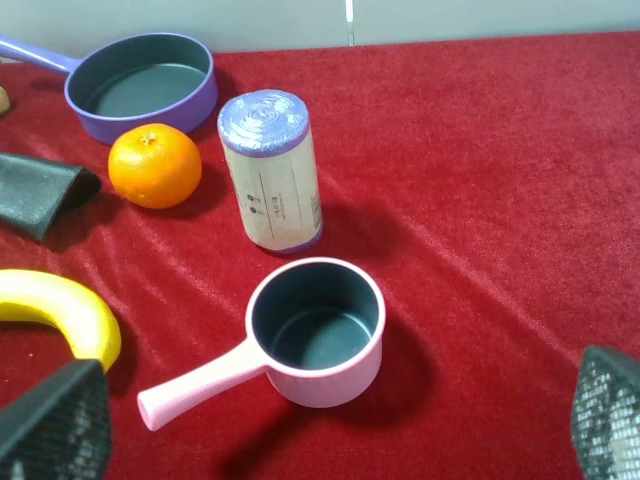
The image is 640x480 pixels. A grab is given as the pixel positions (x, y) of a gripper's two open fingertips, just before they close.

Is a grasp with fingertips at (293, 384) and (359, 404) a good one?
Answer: No

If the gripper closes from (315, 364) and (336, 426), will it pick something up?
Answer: Yes

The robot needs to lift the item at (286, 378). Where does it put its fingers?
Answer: [[301, 368], [309, 421]]

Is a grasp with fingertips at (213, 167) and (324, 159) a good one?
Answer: Yes

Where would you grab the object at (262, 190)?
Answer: [[210, 161], [326, 140]]

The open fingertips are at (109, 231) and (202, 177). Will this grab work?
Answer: No

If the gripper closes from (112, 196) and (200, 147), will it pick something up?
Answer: Yes

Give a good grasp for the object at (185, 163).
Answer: [[105, 189], [209, 154]]

